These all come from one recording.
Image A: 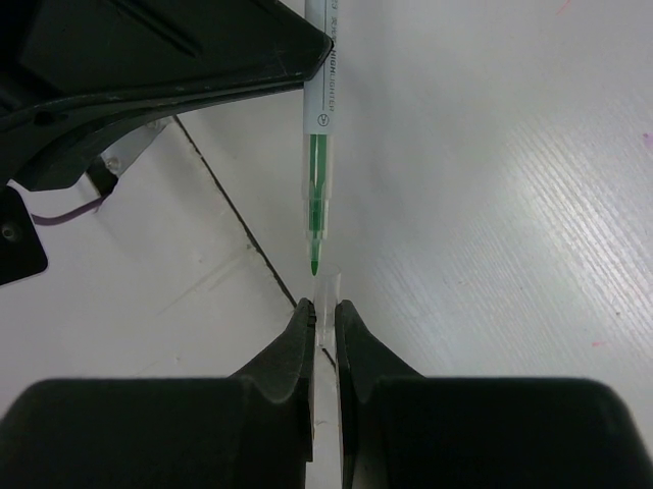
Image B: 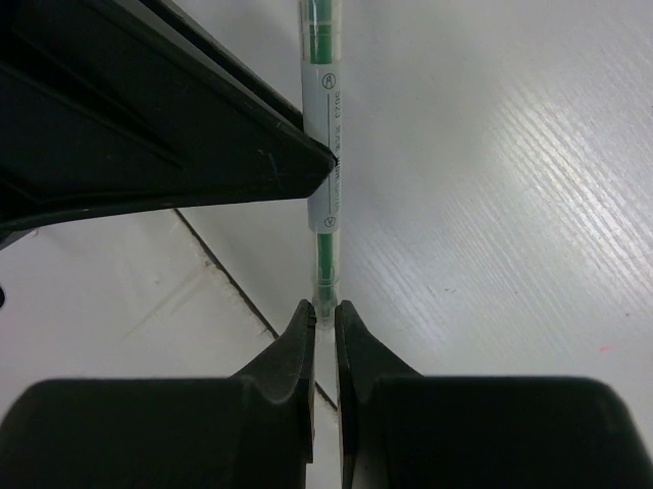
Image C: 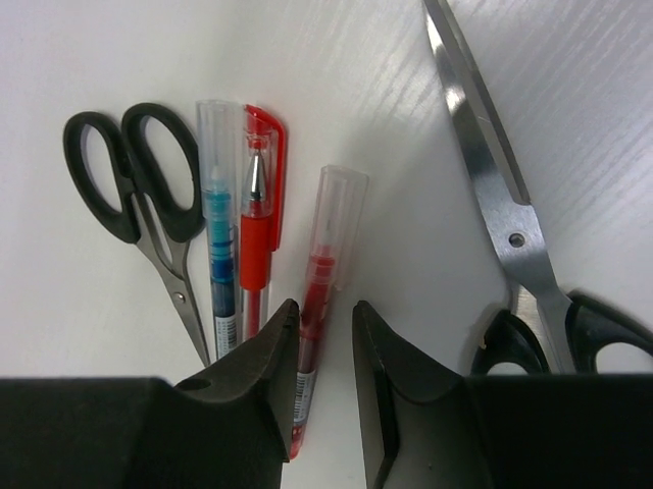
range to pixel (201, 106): 12.8 cm
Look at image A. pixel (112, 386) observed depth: 3.4 cm
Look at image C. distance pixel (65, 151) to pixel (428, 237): 13.8 cm
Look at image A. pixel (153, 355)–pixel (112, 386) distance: 42.1 cm
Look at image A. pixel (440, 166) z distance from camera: 26.9 cm
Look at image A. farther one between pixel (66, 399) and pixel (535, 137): pixel (535, 137)
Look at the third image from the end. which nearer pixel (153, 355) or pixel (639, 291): pixel (639, 291)
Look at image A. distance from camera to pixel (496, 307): 27.5 cm
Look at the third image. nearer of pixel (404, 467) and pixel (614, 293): pixel (404, 467)
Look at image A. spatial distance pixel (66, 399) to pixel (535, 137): 27.0 cm
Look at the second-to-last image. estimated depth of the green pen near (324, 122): 9.6 cm
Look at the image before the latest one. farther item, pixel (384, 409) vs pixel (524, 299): pixel (524, 299)
